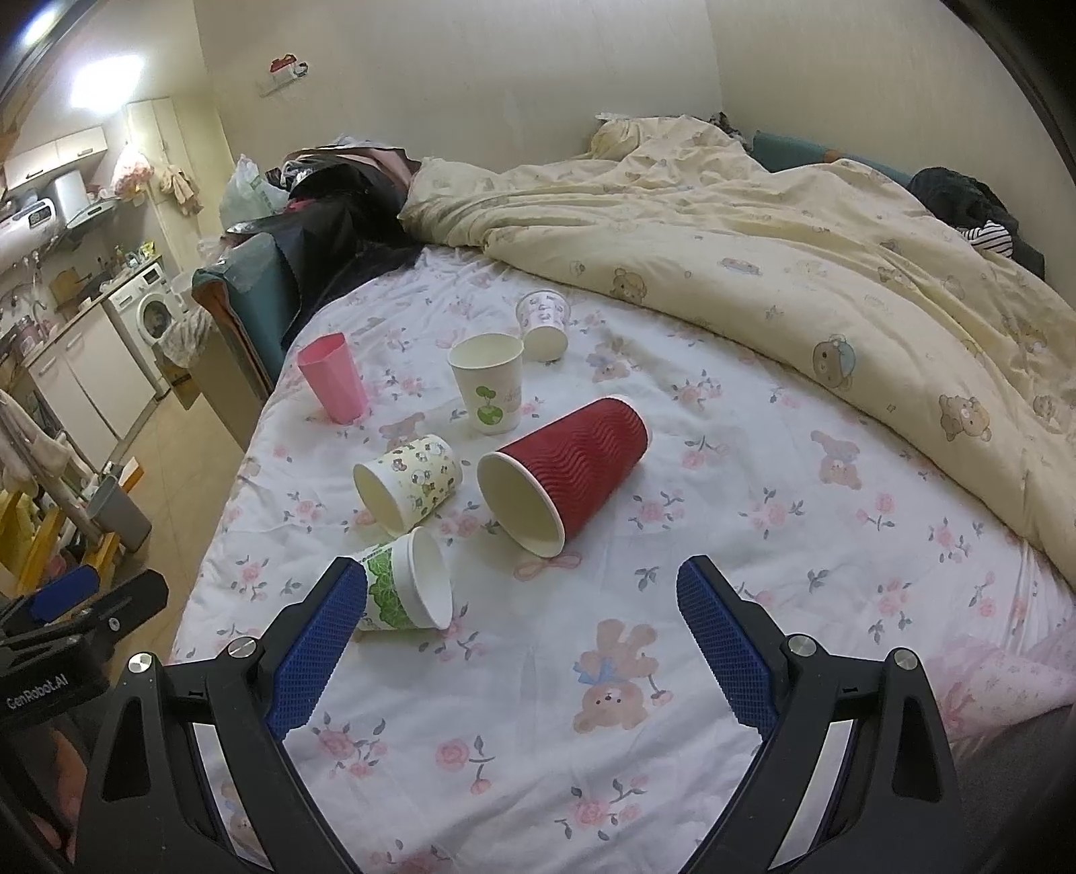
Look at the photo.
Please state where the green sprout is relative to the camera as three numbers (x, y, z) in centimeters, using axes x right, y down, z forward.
(-2.8, -5.6, 35.6)

